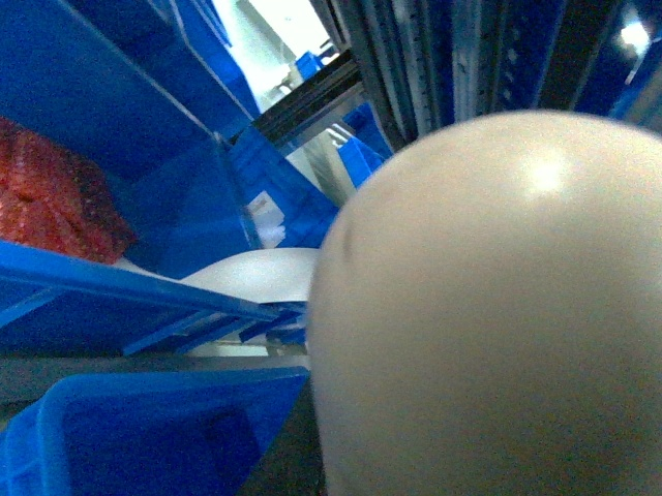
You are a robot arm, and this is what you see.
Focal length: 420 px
The camera sees the surface at (419, 353) at a depth of 6 cm.
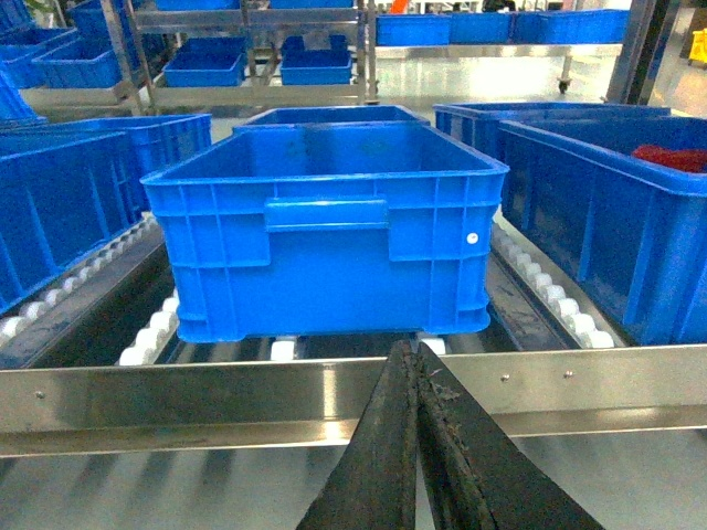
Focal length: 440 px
The camera sees the surface at (556, 357) at a depth of 39 cm.
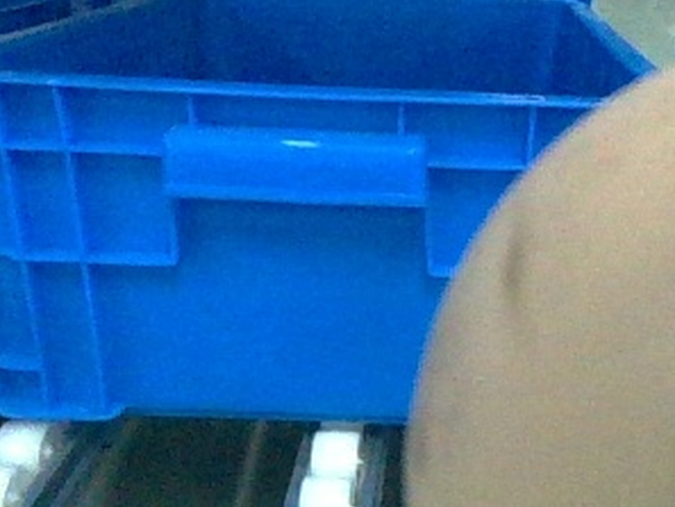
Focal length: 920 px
The camera sees the surface at (319, 453) at a depth of 43 cm.
